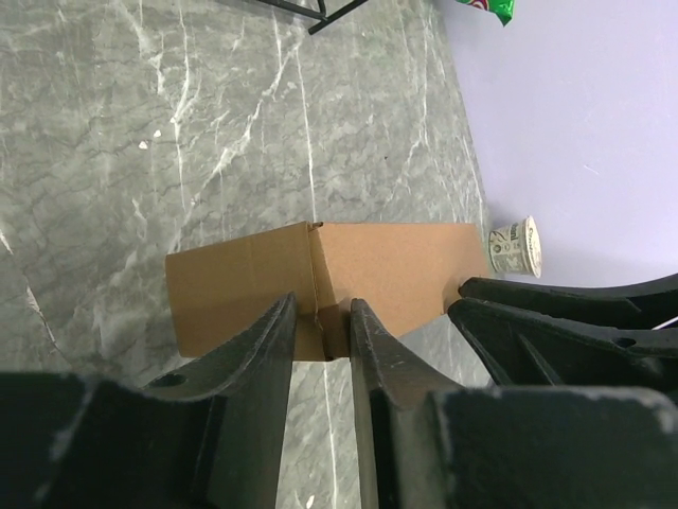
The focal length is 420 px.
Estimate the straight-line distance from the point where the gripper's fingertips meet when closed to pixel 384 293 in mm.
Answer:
37

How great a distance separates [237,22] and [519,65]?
47.5 centimetres

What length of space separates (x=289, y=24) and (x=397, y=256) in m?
0.209

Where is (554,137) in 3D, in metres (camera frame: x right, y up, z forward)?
(0.313, 0.173, 0.593)

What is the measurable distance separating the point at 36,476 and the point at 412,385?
2.23 inches

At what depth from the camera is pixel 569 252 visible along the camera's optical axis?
64.1cm

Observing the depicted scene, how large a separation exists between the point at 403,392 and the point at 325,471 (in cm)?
23.5

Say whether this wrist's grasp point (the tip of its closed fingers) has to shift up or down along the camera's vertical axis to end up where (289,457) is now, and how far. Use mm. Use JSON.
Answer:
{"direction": "down", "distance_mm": 102}

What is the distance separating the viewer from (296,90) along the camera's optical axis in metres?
0.297

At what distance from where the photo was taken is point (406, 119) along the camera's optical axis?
0.439m

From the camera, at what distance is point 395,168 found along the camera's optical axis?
15.97 inches

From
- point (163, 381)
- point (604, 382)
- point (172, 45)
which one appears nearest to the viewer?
point (163, 381)

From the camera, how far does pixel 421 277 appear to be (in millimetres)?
208

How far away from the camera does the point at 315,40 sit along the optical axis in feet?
1.060

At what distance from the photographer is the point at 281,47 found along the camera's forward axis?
28.9cm

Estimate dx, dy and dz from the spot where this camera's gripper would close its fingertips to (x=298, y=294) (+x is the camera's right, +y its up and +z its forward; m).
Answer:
(-0.009, 0.004, 0.003)

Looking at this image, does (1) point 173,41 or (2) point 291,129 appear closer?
(1) point 173,41

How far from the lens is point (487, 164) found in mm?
651

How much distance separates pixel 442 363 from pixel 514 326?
245 millimetres

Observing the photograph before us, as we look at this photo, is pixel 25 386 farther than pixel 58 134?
No

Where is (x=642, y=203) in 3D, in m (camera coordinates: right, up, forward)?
(0.422, 0.075, 0.568)

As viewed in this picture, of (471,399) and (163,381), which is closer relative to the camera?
(471,399)

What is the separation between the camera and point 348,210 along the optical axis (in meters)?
0.330

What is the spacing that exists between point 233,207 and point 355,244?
0.100m

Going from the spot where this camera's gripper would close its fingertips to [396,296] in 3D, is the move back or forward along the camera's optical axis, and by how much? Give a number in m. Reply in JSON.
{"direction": "forward", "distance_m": 0.036}

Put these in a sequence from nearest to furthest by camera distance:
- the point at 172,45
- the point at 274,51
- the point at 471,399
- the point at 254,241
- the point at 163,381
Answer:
the point at 471,399, the point at 163,381, the point at 254,241, the point at 172,45, the point at 274,51

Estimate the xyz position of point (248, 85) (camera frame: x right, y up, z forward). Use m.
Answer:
(-0.056, 0.108, 0.259)
